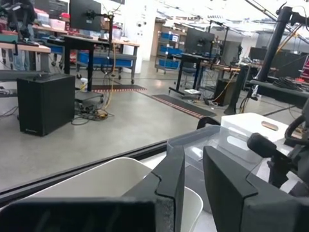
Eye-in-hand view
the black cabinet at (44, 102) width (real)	0.60 m
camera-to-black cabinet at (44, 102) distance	2.01 m
